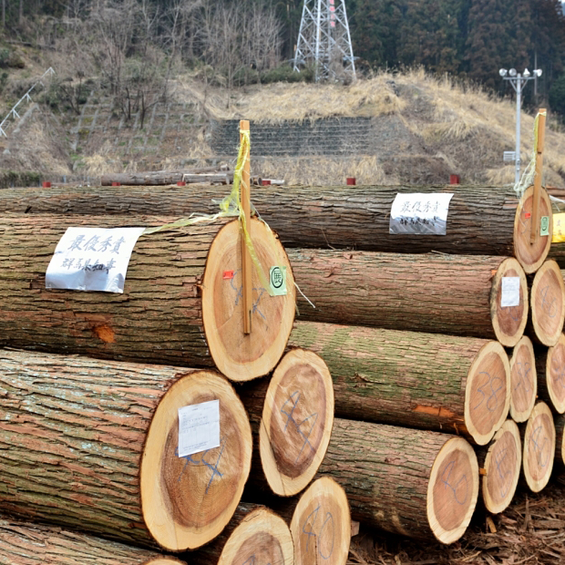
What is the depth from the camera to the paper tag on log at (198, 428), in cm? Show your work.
Edge pixels: (218, 400), (179, 457)
Physical span parallel to the image plane ≈ 25.0 cm
Apparent span = √((218 - 179)² + (457 - 400)²) = 69 px
Focal length ≈ 740 px
Depth = focal length × physical span / apparent span = 740 × 25.0 / 69 = 268.1 cm
